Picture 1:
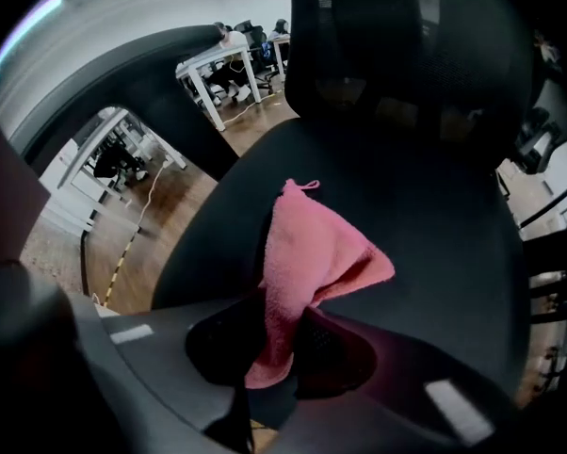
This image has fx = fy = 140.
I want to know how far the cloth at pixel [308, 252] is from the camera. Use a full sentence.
The cloth at pixel [308, 252] sits 4in from the camera.
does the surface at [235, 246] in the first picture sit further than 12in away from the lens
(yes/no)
no
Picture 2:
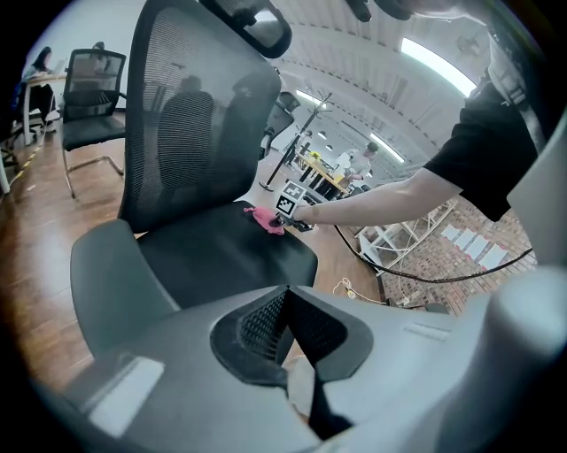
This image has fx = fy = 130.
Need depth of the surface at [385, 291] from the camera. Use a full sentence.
The photo places the surface at [385, 291] at a depth of 61in.
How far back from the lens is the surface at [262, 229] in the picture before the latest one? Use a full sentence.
The range from the camera to the surface at [262, 229] in the picture before the latest one is 5in.
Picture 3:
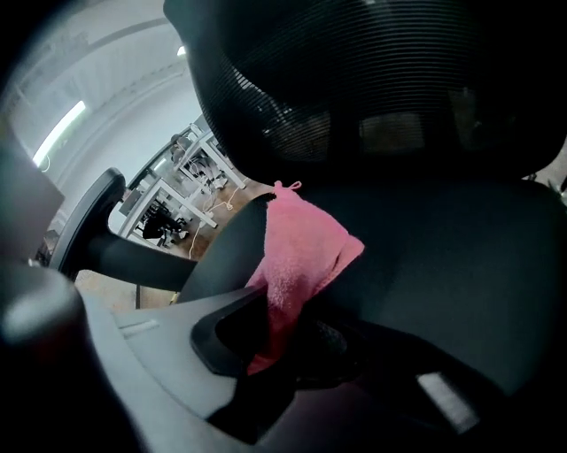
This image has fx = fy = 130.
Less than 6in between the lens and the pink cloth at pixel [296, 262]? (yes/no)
yes
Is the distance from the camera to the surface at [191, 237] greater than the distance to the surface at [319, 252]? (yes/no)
yes
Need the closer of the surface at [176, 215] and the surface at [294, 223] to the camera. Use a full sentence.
When the surface at [176, 215] and the surface at [294, 223] are compared by distance to the camera, the closer is the surface at [294, 223].
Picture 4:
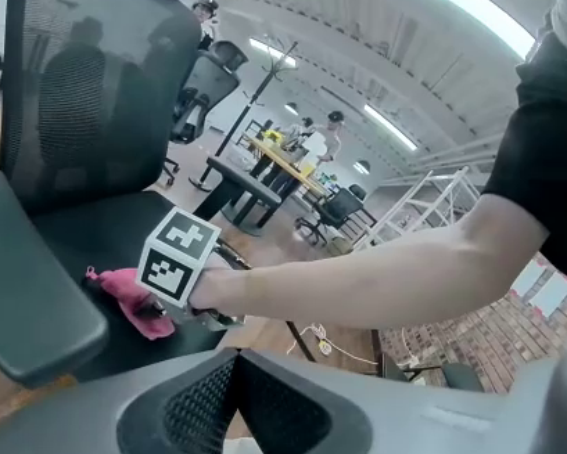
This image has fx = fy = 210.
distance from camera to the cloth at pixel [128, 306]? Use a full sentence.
The camera is separated from the cloth at pixel [128, 306] by 10in.
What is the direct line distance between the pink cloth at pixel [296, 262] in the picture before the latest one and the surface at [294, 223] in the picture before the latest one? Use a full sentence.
Measured point to point, the pink cloth at pixel [296, 262] in the picture before the latest one and the surface at [294, 223] in the picture before the latest one are 1in apart.
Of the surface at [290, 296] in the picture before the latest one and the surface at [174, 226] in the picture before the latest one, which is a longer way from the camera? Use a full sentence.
Looking at the surface at [290, 296] in the picture before the latest one and the surface at [174, 226] in the picture before the latest one, the one further back is the surface at [174, 226] in the picture before the latest one.
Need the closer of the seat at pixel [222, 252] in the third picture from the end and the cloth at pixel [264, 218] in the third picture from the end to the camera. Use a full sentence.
Between the seat at pixel [222, 252] in the third picture from the end and the cloth at pixel [264, 218] in the third picture from the end, the one closer to the camera is the seat.
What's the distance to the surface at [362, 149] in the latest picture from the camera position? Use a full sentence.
The depth of the surface at [362, 149] in the latest picture is 188in.
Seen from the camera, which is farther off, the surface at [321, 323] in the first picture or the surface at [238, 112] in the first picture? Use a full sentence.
Of the two, the surface at [321, 323] in the first picture and the surface at [238, 112] in the first picture, the farther is the surface at [238, 112] in the first picture.
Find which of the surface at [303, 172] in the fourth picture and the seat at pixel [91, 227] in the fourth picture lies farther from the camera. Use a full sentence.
Of the surface at [303, 172] in the fourth picture and the seat at pixel [91, 227] in the fourth picture, the more distant from the viewpoint is the surface at [303, 172] in the fourth picture.
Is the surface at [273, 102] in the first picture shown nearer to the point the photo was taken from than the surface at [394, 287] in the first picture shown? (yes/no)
no
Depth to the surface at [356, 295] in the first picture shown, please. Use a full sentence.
The depth at the surface at [356, 295] in the first picture shown is 4in.
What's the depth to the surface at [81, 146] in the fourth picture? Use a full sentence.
In camera coordinates, the surface at [81, 146] in the fourth picture has a depth of 11in.
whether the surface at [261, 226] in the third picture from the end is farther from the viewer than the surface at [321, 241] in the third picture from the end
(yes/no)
no
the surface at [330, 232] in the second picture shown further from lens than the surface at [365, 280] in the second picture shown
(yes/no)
yes
